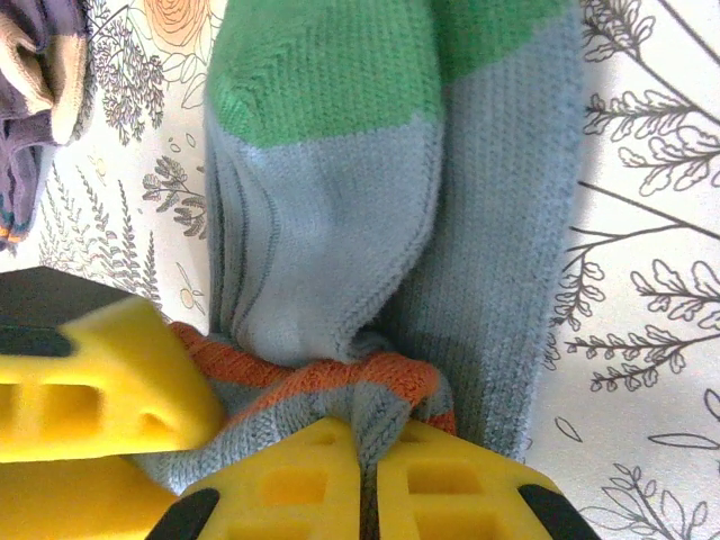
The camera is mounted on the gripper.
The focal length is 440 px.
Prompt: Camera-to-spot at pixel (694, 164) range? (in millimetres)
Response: That's 62 millimetres.

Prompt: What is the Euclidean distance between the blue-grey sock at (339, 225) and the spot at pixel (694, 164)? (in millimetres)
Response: 59 millimetres or so.

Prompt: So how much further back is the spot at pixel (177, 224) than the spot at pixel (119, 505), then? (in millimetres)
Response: Close to 57 millimetres.

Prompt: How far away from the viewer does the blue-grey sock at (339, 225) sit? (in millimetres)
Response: Depth: 89 millimetres.

